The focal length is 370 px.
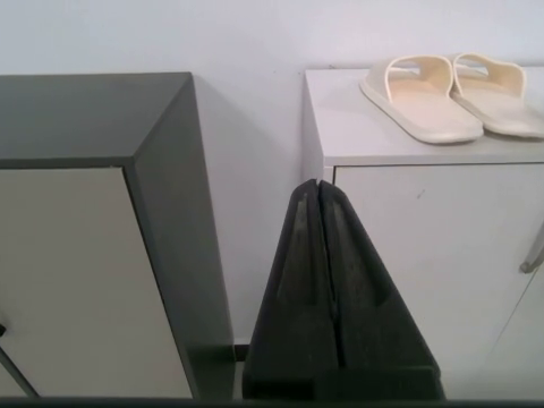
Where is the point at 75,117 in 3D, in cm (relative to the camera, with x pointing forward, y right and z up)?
(46.6, -24.2, 10.7)

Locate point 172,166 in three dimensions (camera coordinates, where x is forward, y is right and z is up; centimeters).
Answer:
(51.1, -13.4, 5.2)

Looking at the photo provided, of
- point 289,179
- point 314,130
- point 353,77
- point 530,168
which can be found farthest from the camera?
point 289,179

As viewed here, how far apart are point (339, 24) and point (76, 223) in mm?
492

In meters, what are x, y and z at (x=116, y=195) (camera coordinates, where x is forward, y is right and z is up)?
(0.393, -0.162, 0.009)

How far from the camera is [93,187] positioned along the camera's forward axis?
1.277 ft

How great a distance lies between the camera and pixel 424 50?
63.0 centimetres

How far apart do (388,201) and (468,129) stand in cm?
11.2

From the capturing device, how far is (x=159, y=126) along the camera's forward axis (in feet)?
1.486

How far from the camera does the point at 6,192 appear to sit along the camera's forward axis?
39.9cm

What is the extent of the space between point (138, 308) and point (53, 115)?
0.275 meters

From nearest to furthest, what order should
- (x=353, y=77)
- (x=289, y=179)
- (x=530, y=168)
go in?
1. (x=530, y=168)
2. (x=353, y=77)
3. (x=289, y=179)

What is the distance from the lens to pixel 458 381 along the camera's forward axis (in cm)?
66.7

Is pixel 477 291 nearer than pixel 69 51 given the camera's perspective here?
Yes

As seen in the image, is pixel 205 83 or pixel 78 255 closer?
pixel 78 255

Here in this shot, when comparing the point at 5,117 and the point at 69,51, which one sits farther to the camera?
the point at 69,51

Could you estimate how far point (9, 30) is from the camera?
0.600 m

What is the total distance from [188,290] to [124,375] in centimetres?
19.8

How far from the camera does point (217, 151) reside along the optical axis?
0.735 metres

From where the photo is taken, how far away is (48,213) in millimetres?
413

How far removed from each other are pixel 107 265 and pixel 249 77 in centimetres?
38.9

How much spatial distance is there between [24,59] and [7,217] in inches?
13.66

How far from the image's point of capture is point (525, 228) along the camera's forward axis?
43.4cm
